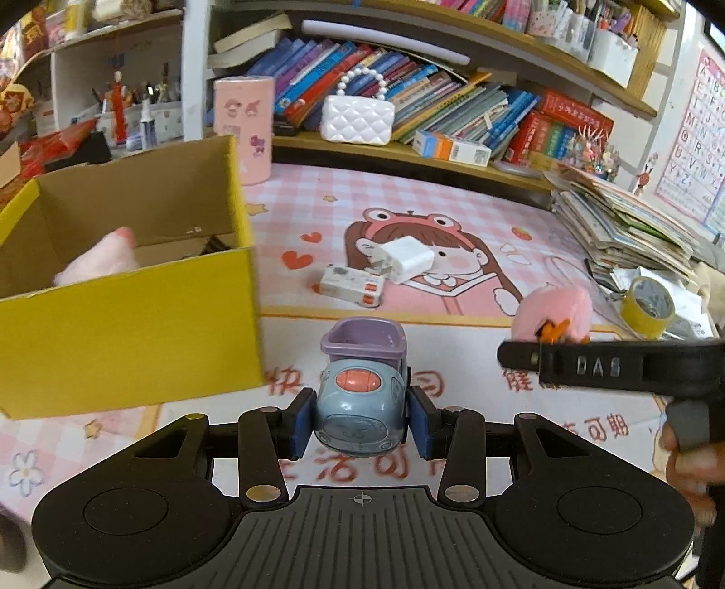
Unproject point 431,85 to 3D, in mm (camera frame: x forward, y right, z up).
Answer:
(526, 126, 425)

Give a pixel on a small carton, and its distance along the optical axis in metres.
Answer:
(351,287), 0.303 metres

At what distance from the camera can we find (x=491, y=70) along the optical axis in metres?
0.531

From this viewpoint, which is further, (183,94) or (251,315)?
(183,94)

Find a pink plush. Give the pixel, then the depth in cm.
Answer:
(98, 263), 18.3 cm

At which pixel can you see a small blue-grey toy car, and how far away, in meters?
(361, 403), 0.118 meters

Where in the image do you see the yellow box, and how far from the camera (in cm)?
[136,335], 15.4 cm

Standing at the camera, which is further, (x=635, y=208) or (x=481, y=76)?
(x=481, y=76)

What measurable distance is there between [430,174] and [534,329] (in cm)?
47.7

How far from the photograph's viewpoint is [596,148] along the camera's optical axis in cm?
54.2

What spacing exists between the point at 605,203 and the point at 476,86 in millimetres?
328

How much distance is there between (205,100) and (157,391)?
0.505m

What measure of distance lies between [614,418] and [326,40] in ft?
2.286

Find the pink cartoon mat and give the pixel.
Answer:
[453, 213]

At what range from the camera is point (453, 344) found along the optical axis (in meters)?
0.291

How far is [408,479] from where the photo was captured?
7.78 inches

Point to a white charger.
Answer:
[408, 259]

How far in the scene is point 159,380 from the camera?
184mm

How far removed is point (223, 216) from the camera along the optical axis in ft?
1.099

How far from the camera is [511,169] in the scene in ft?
1.959

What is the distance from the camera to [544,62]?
0.476 meters

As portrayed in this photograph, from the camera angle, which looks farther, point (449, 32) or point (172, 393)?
point (449, 32)

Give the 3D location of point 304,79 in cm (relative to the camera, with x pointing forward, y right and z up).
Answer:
(50.3, -10.9, 42.3)
